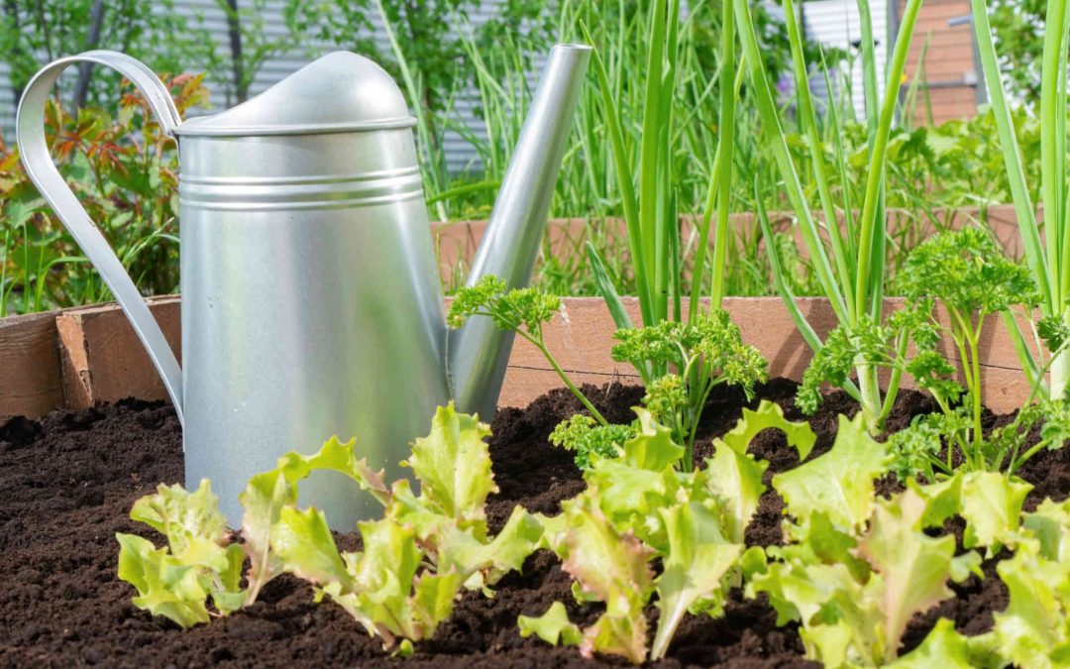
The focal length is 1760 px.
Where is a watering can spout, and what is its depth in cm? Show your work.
Pixel: (517, 227)
Edges: (463, 410), (572, 44)
Size in the image = sqrt((572 - 463)^2 + (410 - 44)^2) = 382 px
True size ≈ 19.3 cm
Distance from the camera = focal length * true size / size in the image = 1760 * 19.3 / 382 = 88.9 cm
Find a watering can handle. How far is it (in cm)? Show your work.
Pixel: (76, 211)
Edges: (60, 60), (178, 419)
Size in the image = sqrt((178 - 60)^2 + (419 - 60)^2) = 378 px
True size ≈ 19.0 cm
Distance from the camera = focal length * true size / size in the image = 1760 * 19.0 / 378 = 88.5 cm
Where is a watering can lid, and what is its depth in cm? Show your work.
Pixel: (315, 103)
Edges: (175, 131), (398, 90)
Size in the image = sqrt((398 - 175)^2 + (131 - 90)^2) = 227 px
True size ≈ 10.5 cm
Distance from the camera = focal length * true size / size in the image = 1760 * 10.5 / 227 = 81.4 cm
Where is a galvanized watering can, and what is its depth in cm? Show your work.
Pixel: (317, 268)
Edges: (124, 310), (544, 212)
Size in the image = sqrt((544 - 124)^2 + (310 - 212)^2) = 431 px
True size ≈ 20.3 cm
Distance from the camera = focal length * true size / size in the image = 1760 * 20.3 / 431 = 82.9 cm
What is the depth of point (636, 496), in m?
0.701
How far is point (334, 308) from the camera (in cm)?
82.3
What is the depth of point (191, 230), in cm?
84.3
